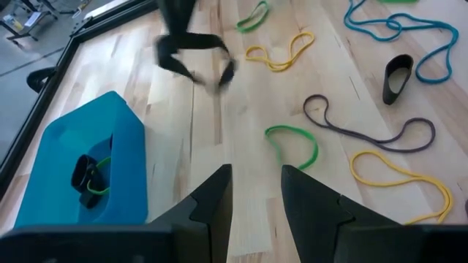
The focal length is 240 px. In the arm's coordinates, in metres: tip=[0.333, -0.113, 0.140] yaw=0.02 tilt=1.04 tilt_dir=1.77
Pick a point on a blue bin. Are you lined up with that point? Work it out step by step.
Blue bin: at (77, 135)
Spot straight below the gripper: (291, 243)
Error right in the picture ~ -0.300 m
Error up in the picture ~ 0.168 m
Picture right, in the arm's axes = (cos(yaw), sin(yaw)) = (cos(0.02), sin(0.02)) = (1.000, 0.020)
Picture up, in the arm's axes = (-sin(yaw), cos(yaw)) = (-0.020, 1.000)
Move = error right * picture right + error up * picture up = -0.300 * (1.000, 0.020) + 0.168 * (-0.020, 1.000) = (-0.303, 0.162) m
Target = tip + move = (0.333, -0.113) + (-0.303, 0.162) = (0.030, 0.049) m
Distance to move = sqrt((-0.303)**2 + 0.162**2) = 0.344 m
Lined up (within 0.02 m)? 0.344 >= 0.02, so no
